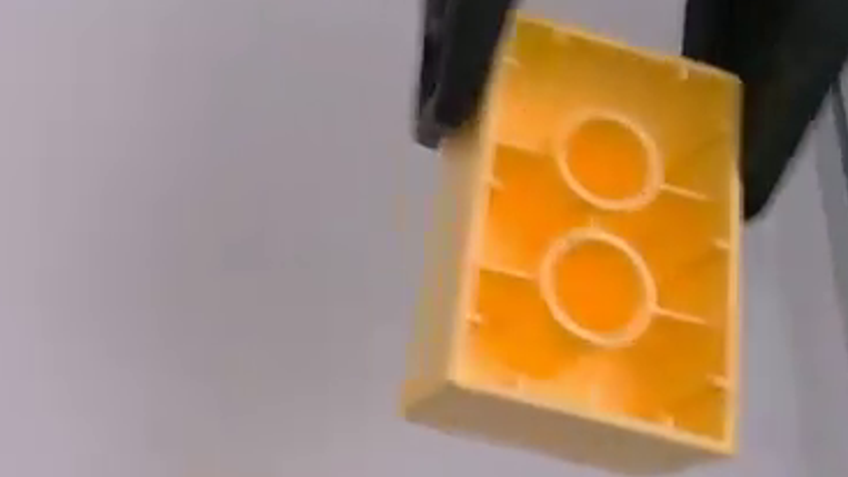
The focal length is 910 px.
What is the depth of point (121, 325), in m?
0.342
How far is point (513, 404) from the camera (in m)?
0.093
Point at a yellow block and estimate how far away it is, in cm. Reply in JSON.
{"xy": [575, 334], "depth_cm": 9.7}
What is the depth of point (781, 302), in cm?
41.5
